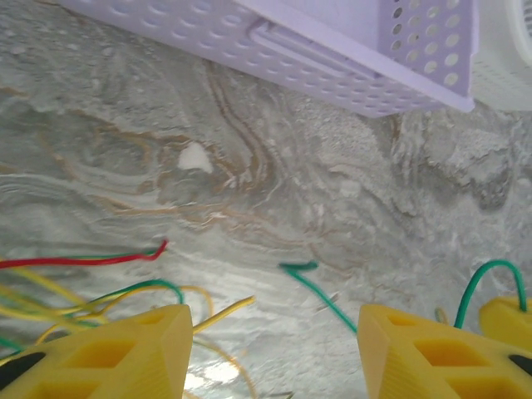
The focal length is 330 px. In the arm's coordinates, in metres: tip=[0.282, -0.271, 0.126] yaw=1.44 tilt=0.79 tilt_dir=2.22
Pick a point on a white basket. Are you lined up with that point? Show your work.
White basket: at (503, 58)
Where the gripper would land if lowered straight down: (161, 274)
Error right in the picture ≈ 0.221 m
Error up in the picture ≈ 0.149 m
Picture right, in the arm's axes = (cos(yaw), sin(yaw)) = (cos(1.44), sin(1.44)) = (0.130, 0.991)
Picture up, in the arm's axes = (-sin(yaw), cos(yaw)) = (-0.991, 0.130)
Move = error right · picture right + error up · picture up = 0.221 · (0.130, 0.991) + 0.149 · (-0.991, 0.130) = (-0.119, 0.238) m
New position = tip + move = (0.282, -0.271) + (-0.119, 0.238) = (0.163, -0.033) m
Distance to move = √((-0.119)² + 0.238²) = 0.266 m
Lined up (within 0.02 m)? 0.266 ≥ 0.02, so no
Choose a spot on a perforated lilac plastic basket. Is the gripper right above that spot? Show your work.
Perforated lilac plastic basket: at (371, 57)
Where the gripper would land if lowered straight down: (161, 274)
Error right in the picture ≈ 0.076 m
Error up in the picture ≈ 0.110 m
Picture right, in the arm's axes = (cos(yaw), sin(yaw)) = (cos(1.44), sin(1.44)) = (0.130, 0.991)
Picture up, in the arm's axes = (-sin(yaw), cos(yaw)) = (-0.991, 0.130)
Move = error right · picture right + error up · picture up = 0.076 · (0.130, 0.991) + 0.110 · (-0.991, 0.130) = (-0.099, 0.090) m
New position = tip + move = (0.282, -0.271) + (-0.099, 0.090) = (0.183, -0.181) m
Distance to move = √((-0.099)² + 0.090²) = 0.134 m
Lined up (within 0.02 m)? 0.134 ≥ 0.02, so no
